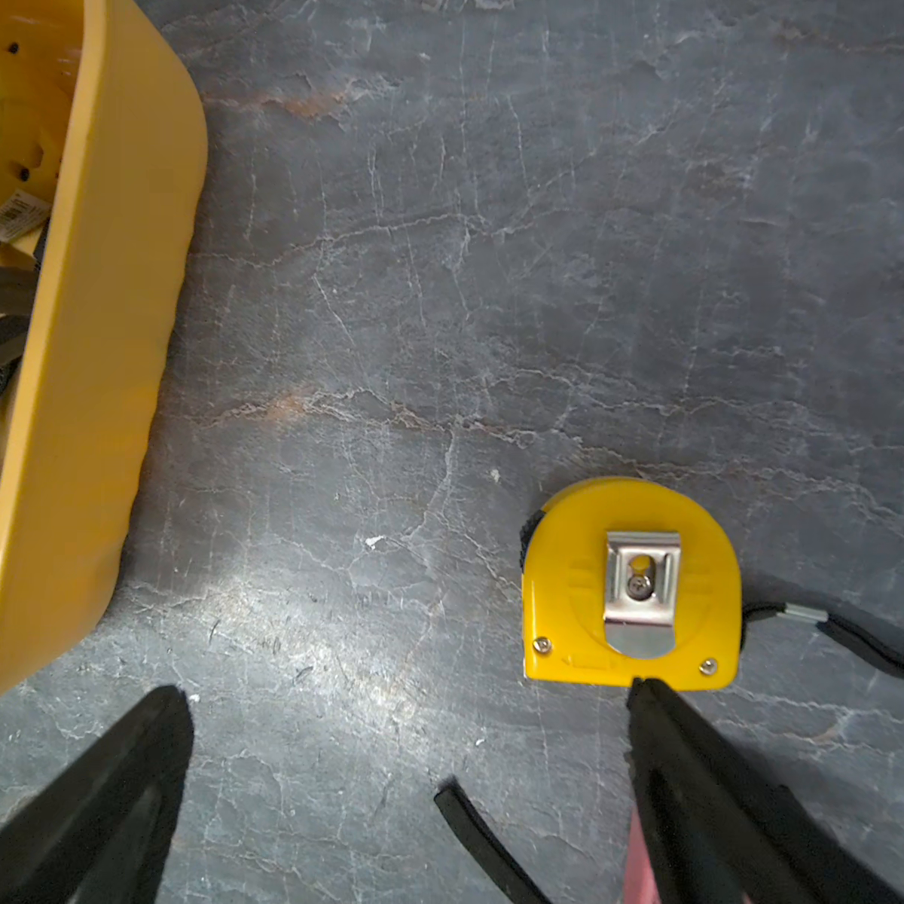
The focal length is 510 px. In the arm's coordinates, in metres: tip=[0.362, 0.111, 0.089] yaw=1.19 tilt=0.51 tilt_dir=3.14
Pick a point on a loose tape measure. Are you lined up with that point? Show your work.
Loose tape measure: at (630, 578)
Spot straight below the gripper: (454, 597)
Error right in the picture ≈ 0.051 m
Error up in the picture ≈ 0.015 m
Picture right, in the arm's axes = (cos(yaw), sin(yaw)) = (cos(1.19), sin(1.19)) = (0.372, 0.928)
Picture up, in the arm's axes = (-sin(yaw), cos(yaw)) = (-0.928, 0.372)
Move = error right * picture right + error up * picture up = 0.051 * (0.372, 0.928) + 0.015 * (-0.928, 0.372) = (0.005, 0.053) m
Goal = tip + move = (0.362, 0.111) + (0.005, 0.053) = (0.367, 0.164) m
Length of the move = sqrt(0.005^2 + 0.053^2) = 0.053 m
Lined up (within 0.02 m)? 0.053 >= 0.02, so no
